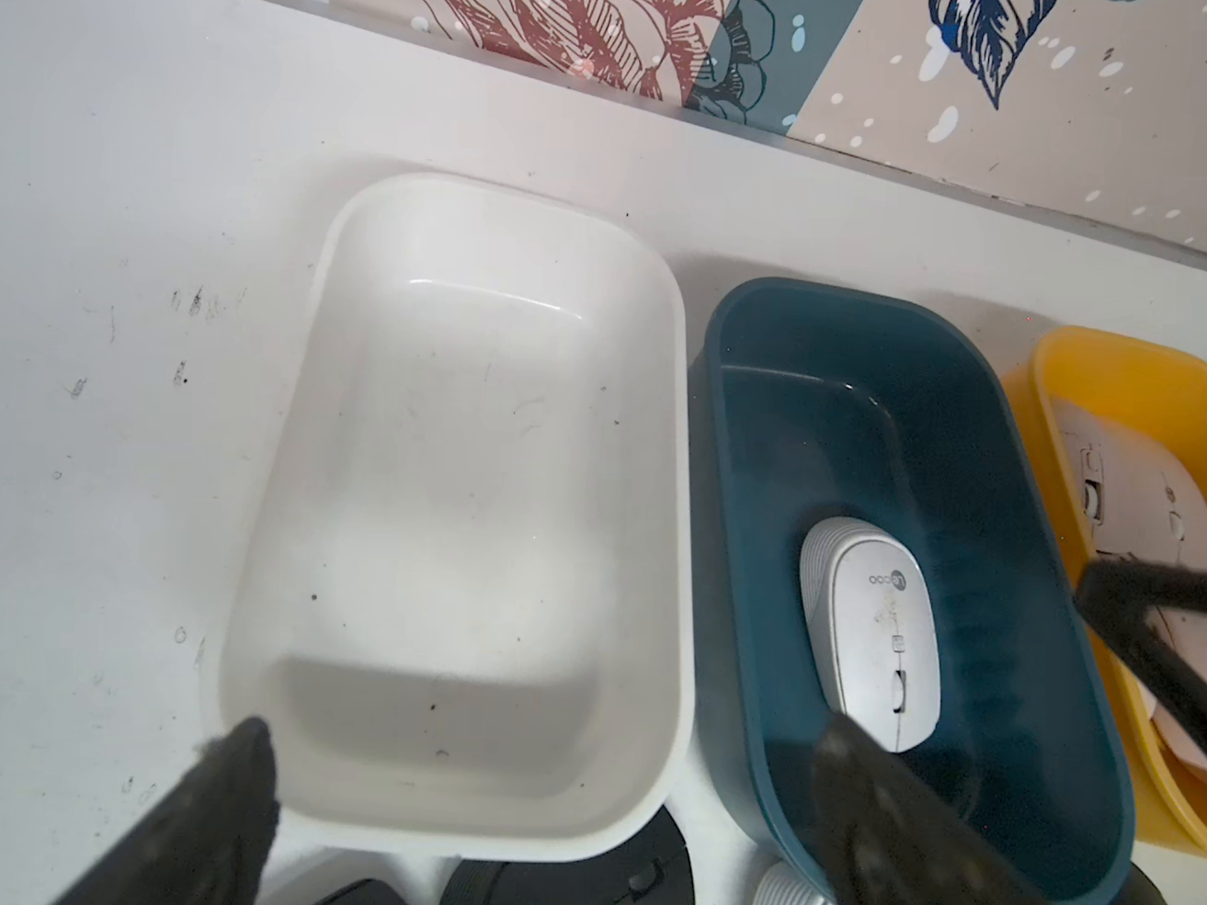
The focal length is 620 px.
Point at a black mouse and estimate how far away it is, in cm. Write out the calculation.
Location: (615, 904)
Edge pixels: (449, 882), (692, 882)
Span in pixels = 692 - 449 = 243 px
True span ≈ 9.2 cm
Depth = focal length * true span / span in pixels = 620 * 9.2 / 243 = 23.5 cm
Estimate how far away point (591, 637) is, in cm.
27.8
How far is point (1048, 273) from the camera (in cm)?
47.3
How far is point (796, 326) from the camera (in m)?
0.335
